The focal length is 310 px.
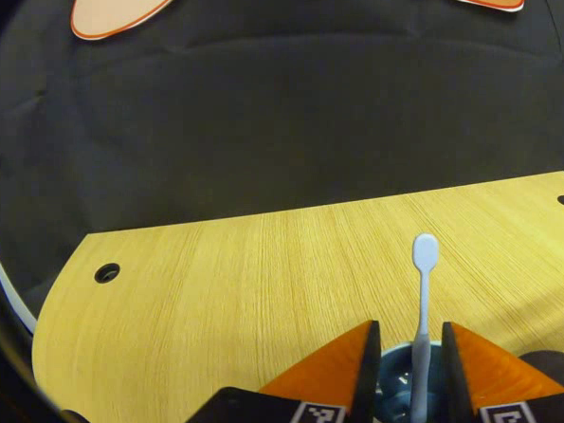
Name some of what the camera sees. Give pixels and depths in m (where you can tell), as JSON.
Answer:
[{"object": "white toothbrush", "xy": [424, 303]}, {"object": "pale cup", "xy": [410, 407]}, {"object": "wooden desktop", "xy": [258, 293], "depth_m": 0.387}, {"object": "dark round coaster", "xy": [559, 369], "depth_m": 0.159}]

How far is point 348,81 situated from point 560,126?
1.601ft

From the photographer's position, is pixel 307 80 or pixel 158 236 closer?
pixel 307 80

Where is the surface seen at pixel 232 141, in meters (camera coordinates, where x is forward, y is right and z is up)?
(0.454, -0.081, 0.115)

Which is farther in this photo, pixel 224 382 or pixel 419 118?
pixel 419 118

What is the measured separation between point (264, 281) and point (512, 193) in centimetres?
48.3

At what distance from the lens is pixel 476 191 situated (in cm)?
48.2

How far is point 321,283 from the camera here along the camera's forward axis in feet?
1.242

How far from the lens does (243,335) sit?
0.331m

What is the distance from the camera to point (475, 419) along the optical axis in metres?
0.053

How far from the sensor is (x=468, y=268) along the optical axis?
0.332m

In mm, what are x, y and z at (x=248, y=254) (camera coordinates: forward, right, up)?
(461, -53, -73)

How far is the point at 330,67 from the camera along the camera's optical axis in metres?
0.389

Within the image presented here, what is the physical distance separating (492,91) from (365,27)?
259 millimetres

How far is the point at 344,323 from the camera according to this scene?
1.032ft

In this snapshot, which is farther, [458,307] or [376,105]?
[376,105]

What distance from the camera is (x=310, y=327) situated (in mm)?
322

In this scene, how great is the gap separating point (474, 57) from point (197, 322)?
0.603m
